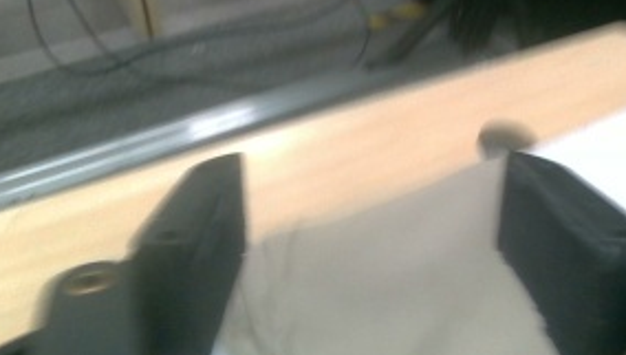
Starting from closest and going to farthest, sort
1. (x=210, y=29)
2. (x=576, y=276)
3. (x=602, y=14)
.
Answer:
(x=576, y=276) < (x=602, y=14) < (x=210, y=29)

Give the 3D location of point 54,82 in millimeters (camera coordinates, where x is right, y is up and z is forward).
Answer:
(-686, 252, 1274)

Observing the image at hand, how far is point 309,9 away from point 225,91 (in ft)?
1.562

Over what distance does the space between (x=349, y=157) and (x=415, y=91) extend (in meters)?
0.096

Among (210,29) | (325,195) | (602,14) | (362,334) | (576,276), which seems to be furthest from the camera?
(210,29)

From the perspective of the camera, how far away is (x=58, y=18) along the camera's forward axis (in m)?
1.432

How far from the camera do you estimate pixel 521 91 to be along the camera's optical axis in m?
0.406

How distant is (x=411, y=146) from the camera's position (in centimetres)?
35.7

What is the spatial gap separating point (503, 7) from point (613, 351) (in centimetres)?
148.8

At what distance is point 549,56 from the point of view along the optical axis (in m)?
0.439

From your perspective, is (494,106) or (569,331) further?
(494,106)

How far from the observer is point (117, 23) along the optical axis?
4.736 feet

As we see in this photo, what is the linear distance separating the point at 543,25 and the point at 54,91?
4.360ft

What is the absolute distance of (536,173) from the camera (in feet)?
0.266

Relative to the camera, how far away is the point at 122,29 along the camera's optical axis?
4.682 ft

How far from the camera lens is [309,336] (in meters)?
0.241

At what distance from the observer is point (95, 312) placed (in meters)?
0.061

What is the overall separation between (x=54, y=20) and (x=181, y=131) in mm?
604

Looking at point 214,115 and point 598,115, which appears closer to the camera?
point 598,115

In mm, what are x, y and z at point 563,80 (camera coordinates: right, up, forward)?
(226, 88, 420)

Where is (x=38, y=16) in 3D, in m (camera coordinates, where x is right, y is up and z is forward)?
(-0.821, 0.482, 1.429)

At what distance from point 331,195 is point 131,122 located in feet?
3.372

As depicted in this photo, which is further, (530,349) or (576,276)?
(530,349)
